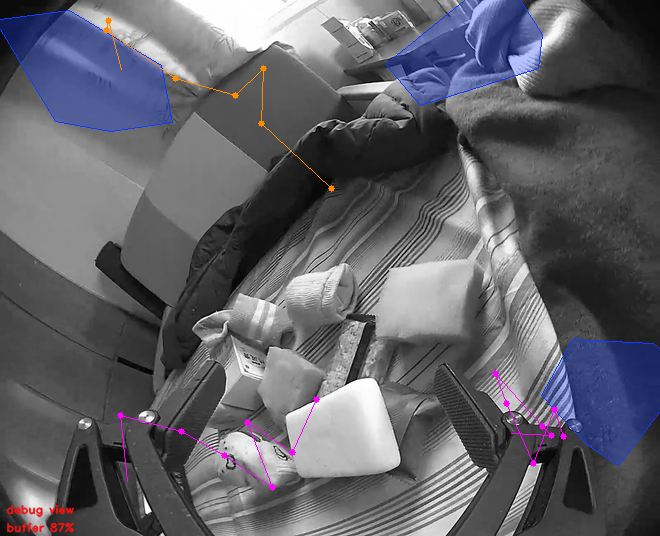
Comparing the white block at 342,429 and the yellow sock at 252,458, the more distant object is the yellow sock.
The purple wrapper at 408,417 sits 127 mm from the camera.
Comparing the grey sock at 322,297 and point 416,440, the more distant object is the grey sock at 322,297.
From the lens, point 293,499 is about 173 mm away.
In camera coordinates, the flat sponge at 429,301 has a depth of 152 mm.
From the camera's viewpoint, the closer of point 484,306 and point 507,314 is point 507,314.
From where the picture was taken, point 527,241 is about 124 mm away.
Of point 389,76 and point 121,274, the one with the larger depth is point 121,274.
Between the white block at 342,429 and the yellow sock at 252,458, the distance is 93 mm.
